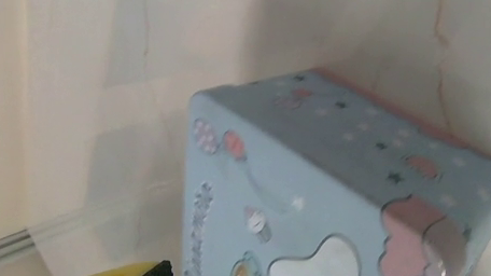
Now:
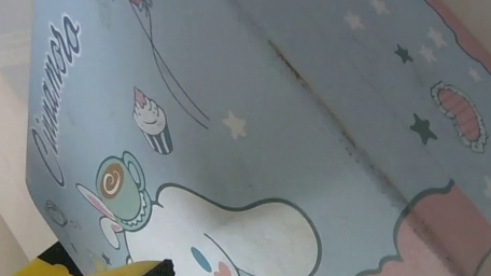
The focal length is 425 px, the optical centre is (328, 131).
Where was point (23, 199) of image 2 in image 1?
out of view
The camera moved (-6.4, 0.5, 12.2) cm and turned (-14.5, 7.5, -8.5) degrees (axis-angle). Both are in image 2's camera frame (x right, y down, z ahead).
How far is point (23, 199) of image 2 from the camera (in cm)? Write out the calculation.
Same point in image 1: out of view, so can't triangulate
Depth ~ 51.0 cm
